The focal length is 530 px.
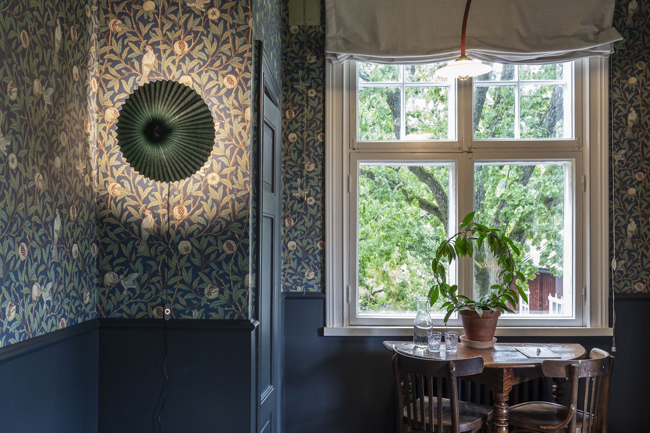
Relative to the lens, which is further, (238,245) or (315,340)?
(315,340)

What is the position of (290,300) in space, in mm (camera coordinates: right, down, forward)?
(-226, 546, 3443)

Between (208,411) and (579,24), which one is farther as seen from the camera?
(579,24)

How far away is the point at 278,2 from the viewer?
332 centimetres

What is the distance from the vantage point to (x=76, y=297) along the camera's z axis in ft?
7.34

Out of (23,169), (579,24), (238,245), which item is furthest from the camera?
(579,24)

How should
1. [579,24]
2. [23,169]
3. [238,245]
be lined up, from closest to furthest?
[23,169], [238,245], [579,24]

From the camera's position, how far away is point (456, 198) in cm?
346

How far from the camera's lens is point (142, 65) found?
96.6 inches

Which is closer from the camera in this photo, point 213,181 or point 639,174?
point 213,181

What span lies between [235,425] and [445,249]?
1.59 metres

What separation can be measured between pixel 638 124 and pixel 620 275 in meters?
0.98

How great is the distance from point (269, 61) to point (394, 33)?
98 cm

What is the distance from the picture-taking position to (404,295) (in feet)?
11.5

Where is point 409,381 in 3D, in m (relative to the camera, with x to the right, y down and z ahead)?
(0.42, 0.82, 2.63)

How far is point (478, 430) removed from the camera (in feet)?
10.2

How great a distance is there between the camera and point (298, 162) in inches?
137

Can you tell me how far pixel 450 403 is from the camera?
8.45ft

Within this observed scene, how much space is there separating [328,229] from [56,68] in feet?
6.09

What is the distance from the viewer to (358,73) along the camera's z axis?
11.6ft

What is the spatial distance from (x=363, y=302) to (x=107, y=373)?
5.47ft

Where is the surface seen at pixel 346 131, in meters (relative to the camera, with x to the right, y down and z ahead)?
(0.14, -0.56, 3.48)

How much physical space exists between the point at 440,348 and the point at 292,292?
3.31 feet
